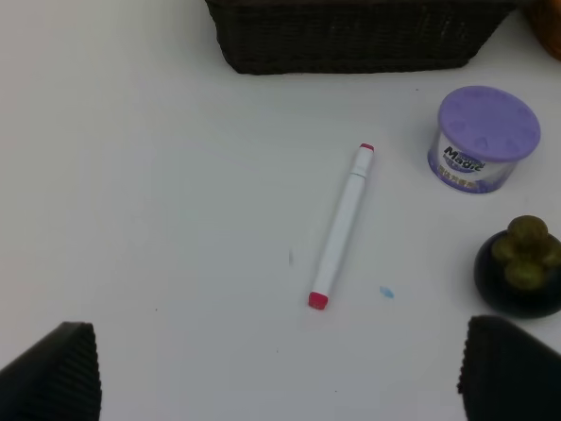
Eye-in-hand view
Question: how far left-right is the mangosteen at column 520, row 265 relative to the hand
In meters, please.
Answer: Should be 0.166 meters right.

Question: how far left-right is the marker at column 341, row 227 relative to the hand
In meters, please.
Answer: Should be 0.057 meters right.

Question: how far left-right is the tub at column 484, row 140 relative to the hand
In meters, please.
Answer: Should be 0.168 meters right.

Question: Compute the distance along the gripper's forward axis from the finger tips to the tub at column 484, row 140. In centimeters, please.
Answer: Around 32.1 centimeters to go.

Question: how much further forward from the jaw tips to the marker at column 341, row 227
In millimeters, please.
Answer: 291 millimeters in the pointing direction.

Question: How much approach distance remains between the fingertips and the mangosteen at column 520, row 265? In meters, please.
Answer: 0.227 meters or so.

